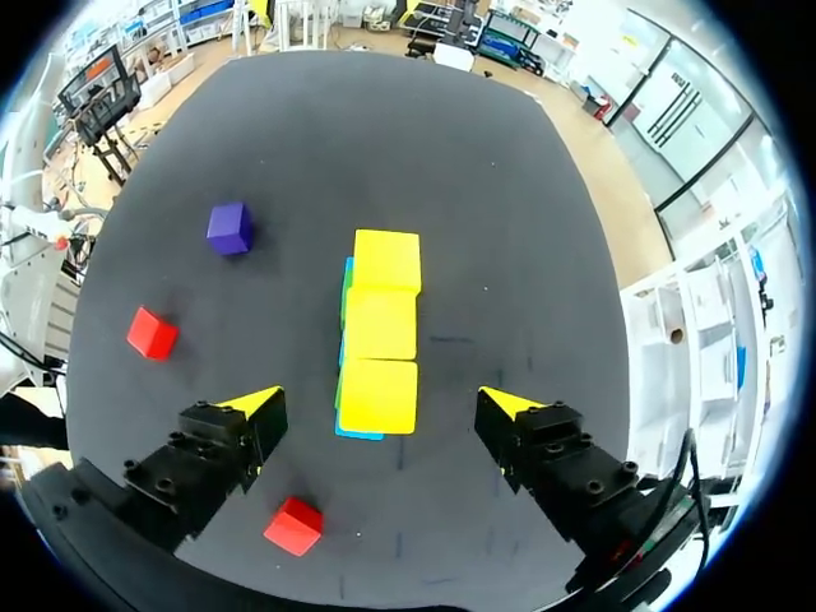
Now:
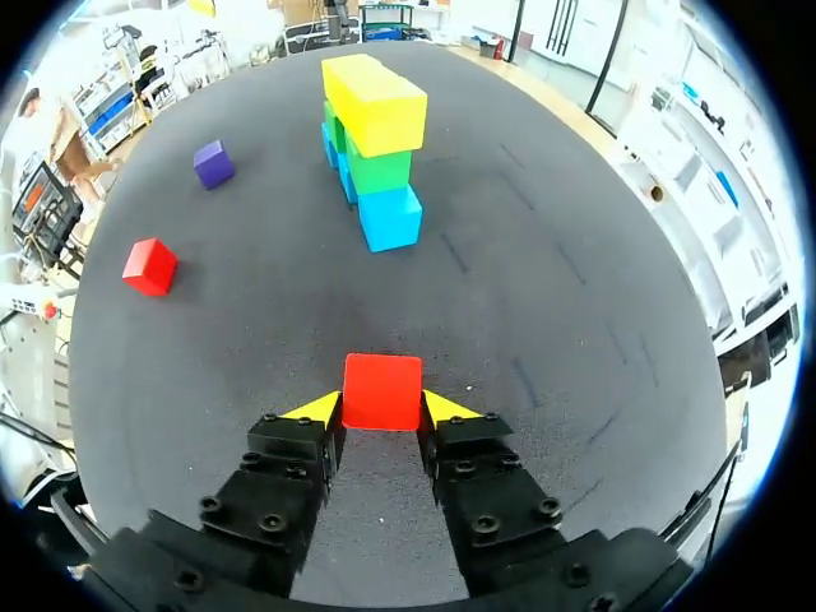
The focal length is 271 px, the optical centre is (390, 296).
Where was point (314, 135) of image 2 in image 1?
[344, 235]
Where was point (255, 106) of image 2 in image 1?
[309, 130]
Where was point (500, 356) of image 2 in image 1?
[391, 526]
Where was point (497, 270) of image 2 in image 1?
[427, 475]
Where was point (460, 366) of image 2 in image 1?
[361, 523]
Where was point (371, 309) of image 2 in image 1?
[319, 469]
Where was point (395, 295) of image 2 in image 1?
[340, 467]
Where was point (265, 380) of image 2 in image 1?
hidden
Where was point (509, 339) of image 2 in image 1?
[404, 520]
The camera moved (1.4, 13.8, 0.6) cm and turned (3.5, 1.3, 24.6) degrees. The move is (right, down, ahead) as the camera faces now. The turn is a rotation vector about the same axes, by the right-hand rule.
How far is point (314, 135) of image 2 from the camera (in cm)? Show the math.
Match in image 1: (344, 235)
Lens distortion: too large to triangulate
Depth by eye ≈ 21.9 cm
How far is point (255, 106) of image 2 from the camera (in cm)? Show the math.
Match in image 1: (309, 130)
Lens distortion: too large to triangulate
Depth by eye ≈ 26.3 cm
